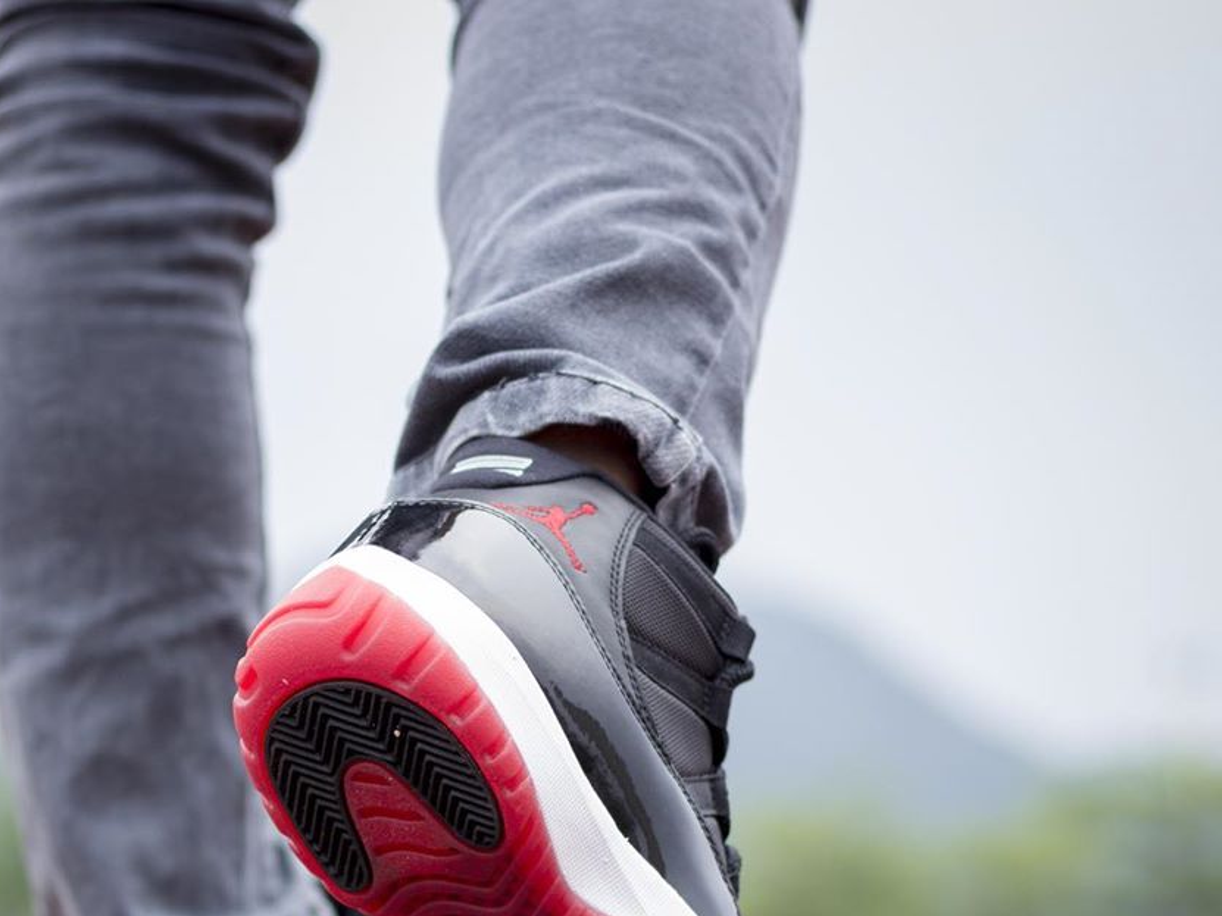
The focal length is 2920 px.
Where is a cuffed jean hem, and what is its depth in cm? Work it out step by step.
Location: (581, 405)
Endpoints: (450, 421), (708, 450)
Apparent span = √((708 - 450)² + (450 - 421)²) = 260 px
Actual span ≈ 8.3 cm
Distance from the camera = focal length · actual span / apparent span = 2920 · 8.3 / 260 = 93.2 cm
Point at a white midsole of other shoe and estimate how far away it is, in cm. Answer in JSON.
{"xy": [583, 827], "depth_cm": 88.9}
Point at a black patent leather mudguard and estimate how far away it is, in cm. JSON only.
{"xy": [588, 685], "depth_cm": 90.1}
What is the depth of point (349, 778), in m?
0.890
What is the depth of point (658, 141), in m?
0.962
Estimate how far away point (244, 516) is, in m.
1.172
